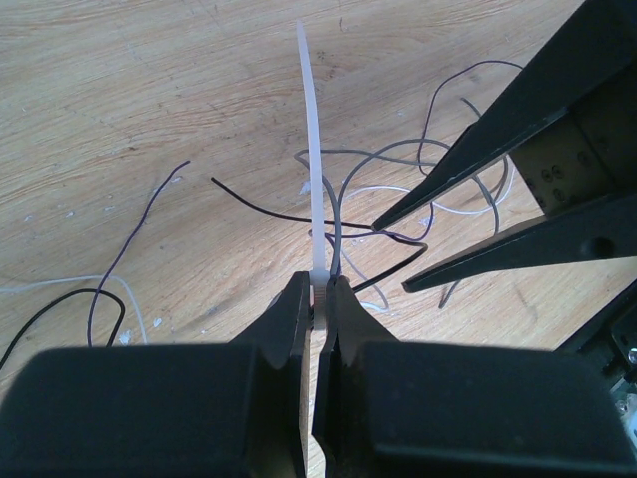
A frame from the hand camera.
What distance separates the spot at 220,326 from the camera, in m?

About 0.298m.

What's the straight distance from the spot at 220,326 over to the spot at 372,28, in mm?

316mm

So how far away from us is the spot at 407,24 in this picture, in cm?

About 39.7cm.

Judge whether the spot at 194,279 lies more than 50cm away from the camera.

Nope

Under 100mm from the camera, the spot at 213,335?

Nope

